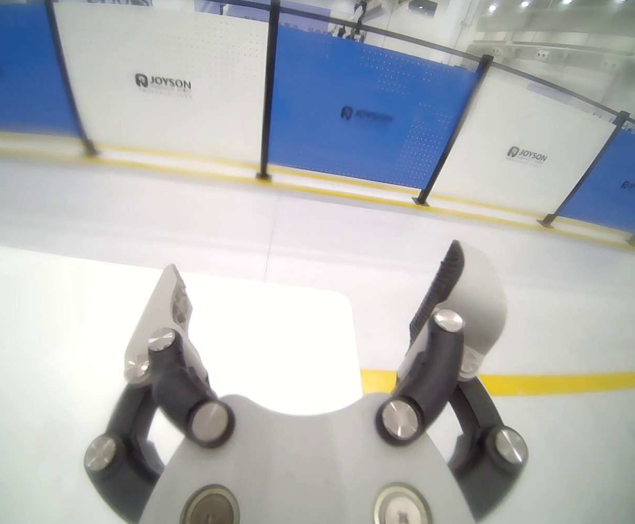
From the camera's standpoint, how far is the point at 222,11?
54.65 inches

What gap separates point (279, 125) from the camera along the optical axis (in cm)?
184.0

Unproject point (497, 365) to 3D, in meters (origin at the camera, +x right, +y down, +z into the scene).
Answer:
(0.870, 0.503, 1.207)

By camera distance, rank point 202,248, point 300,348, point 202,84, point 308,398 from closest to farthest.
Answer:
point 308,398 < point 300,348 < point 202,248 < point 202,84

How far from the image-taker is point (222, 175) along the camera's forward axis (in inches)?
76.72

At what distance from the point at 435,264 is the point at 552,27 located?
6.066 feet

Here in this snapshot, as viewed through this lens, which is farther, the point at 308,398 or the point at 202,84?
the point at 202,84

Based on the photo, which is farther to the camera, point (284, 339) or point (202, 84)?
point (202, 84)

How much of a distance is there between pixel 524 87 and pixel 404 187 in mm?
1115

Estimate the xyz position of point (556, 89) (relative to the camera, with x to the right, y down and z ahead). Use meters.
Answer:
(1.811, -1.299, 1.710)

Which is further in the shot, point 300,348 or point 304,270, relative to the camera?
point 304,270

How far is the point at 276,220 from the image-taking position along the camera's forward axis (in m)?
1.665

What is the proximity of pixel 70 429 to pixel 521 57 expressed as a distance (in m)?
2.748

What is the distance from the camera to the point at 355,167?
2.095 metres

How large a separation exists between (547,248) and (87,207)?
3.453m

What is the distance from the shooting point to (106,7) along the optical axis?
51.69 inches

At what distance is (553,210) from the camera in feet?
8.070

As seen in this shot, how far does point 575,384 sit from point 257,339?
5.516 ft

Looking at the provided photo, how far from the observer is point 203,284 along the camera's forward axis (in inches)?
17.87

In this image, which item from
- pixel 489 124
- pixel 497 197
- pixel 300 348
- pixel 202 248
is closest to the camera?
pixel 300 348

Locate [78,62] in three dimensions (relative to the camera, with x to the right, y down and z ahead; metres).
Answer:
(-1.665, -1.385, 1.507)

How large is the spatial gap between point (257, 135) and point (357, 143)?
789mm

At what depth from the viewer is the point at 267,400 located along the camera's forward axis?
0.337 meters
